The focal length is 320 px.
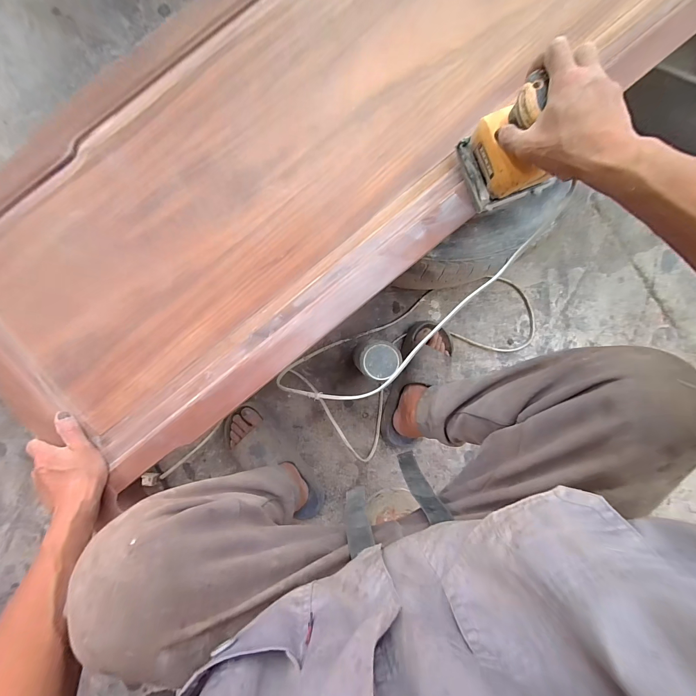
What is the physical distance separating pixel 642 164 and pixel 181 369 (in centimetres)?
55.1

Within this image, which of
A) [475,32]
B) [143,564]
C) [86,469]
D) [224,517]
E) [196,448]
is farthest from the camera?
[196,448]

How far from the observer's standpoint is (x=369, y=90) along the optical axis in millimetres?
464

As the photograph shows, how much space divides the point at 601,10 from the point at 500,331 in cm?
55.4

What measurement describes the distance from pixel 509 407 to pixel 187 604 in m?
0.385

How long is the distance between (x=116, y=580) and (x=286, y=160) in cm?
50.3

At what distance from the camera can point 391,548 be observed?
0.983 feet

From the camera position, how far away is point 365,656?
15.9 cm

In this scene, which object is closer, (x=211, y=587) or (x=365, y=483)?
(x=211, y=587)

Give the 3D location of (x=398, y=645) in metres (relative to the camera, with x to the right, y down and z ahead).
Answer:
(0.030, 0.175, 0.186)

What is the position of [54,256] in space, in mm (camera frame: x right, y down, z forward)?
(-412, -129, 444)

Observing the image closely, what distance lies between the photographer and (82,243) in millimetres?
444

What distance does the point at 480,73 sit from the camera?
477 mm

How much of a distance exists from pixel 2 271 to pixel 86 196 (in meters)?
0.158

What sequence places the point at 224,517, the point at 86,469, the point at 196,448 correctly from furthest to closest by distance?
the point at 196,448
the point at 86,469
the point at 224,517

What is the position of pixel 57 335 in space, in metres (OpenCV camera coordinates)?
(-0.412, -0.017, 0.449)

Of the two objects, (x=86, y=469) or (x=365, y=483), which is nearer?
(x=86, y=469)

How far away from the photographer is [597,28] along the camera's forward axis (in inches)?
19.49

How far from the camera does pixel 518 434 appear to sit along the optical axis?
1.213 ft

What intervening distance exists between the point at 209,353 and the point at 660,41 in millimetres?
843

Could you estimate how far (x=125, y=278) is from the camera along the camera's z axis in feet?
1.468

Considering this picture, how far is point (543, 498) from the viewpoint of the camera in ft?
0.718

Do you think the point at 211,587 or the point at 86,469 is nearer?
the point at 211,587
